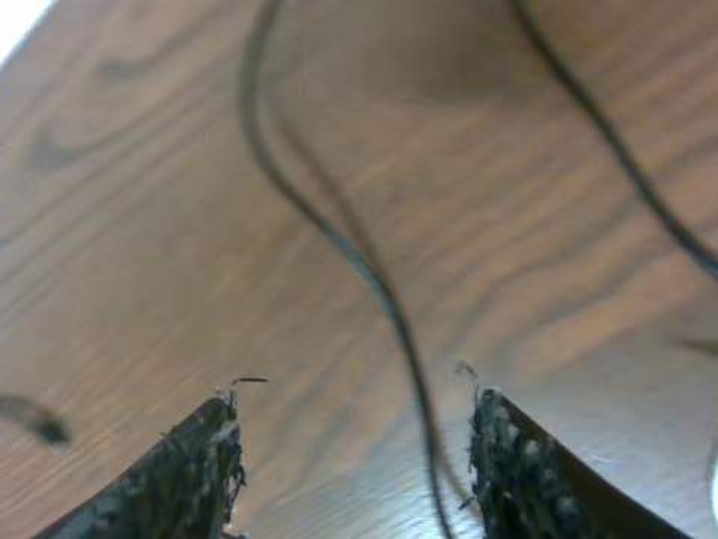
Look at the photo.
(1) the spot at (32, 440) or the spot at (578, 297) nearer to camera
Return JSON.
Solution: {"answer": "spot at (578, 297)"}
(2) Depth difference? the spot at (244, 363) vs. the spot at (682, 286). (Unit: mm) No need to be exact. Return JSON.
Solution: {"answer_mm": 71}
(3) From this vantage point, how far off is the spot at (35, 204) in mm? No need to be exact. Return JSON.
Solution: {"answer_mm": 323}
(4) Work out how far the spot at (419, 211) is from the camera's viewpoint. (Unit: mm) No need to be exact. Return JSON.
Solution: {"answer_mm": 234}
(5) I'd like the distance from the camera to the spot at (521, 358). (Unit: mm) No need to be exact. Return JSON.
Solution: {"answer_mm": 220}
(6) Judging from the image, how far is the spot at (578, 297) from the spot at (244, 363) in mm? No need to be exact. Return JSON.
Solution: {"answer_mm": 173}
